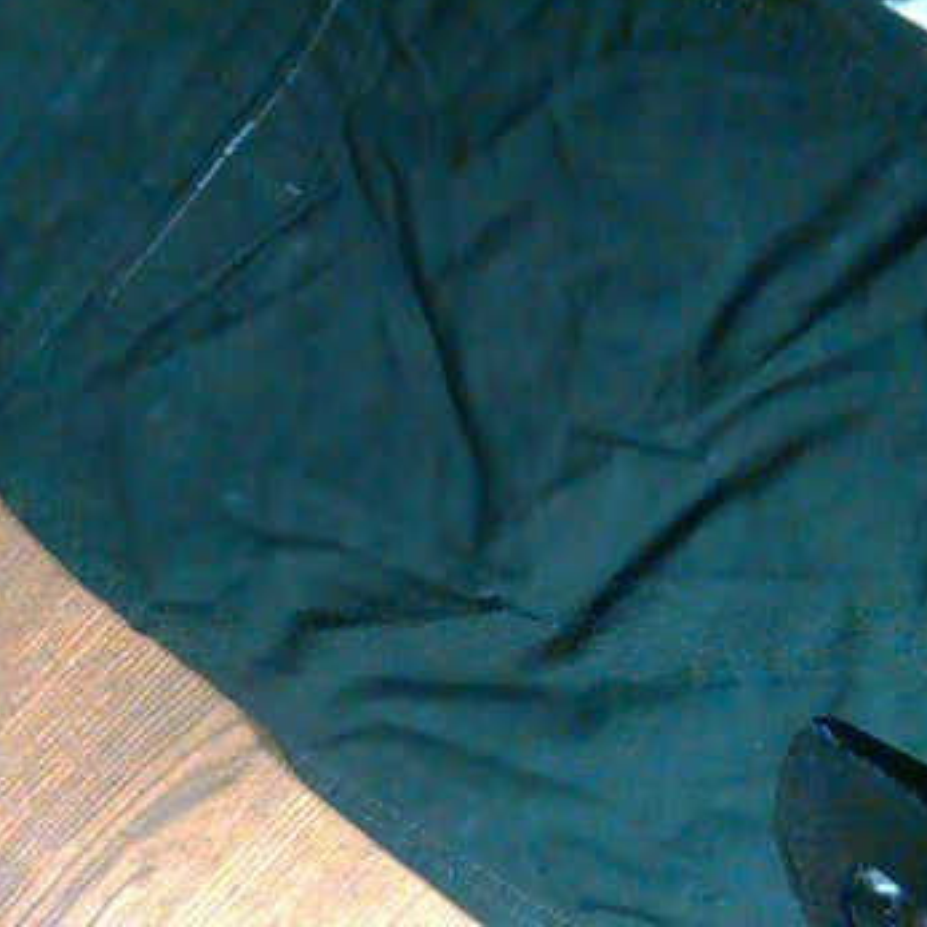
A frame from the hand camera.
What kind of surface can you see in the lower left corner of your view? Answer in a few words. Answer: A light brown wood-grain surface
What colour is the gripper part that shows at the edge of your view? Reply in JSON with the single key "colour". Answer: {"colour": "black"}
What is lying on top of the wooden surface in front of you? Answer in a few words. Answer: A piece of dark, wrinkled fabric
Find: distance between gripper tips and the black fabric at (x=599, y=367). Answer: 22 cm.
